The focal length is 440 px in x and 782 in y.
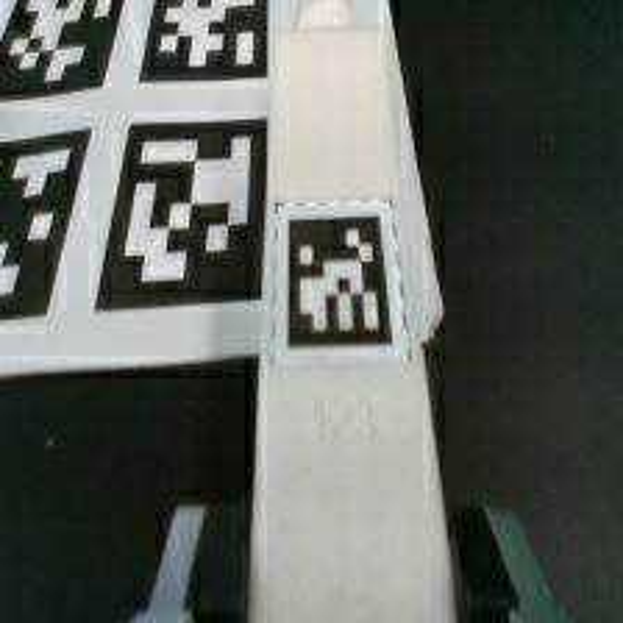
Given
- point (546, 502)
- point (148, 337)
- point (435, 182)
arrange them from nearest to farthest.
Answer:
1. point (546, 502)
2. point (148, 337)
3. point (435, 182)

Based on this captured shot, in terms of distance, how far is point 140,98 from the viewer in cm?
16.6

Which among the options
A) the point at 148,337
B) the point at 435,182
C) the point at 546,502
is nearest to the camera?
the point at 546,502

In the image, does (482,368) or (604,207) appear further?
(604,207)

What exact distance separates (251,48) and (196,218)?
5.6 centimetres

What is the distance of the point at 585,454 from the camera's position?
0.108 meters

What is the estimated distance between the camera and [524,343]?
12.0 centimetres

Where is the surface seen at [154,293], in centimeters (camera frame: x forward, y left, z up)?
(13.1, 4.8, 0.2)

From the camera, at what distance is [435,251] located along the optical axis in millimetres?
133

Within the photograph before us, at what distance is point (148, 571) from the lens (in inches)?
3.96

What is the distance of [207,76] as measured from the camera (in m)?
0.171

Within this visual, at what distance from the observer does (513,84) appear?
0.163 m

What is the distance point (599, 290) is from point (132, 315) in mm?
135

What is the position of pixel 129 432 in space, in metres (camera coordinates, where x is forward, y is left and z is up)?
(0.114, 0.048, -0.018)

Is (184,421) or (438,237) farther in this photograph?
(438,237)

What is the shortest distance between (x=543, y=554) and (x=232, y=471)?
0.239ft

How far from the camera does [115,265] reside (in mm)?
135

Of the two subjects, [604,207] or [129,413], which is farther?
[604,207]

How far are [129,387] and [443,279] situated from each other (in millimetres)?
90

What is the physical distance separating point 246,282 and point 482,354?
6.8 cm

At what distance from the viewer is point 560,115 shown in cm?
15.6

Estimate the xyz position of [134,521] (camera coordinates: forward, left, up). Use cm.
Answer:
(10.5, 4.3, -2.9)

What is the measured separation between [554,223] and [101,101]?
16.0 cm
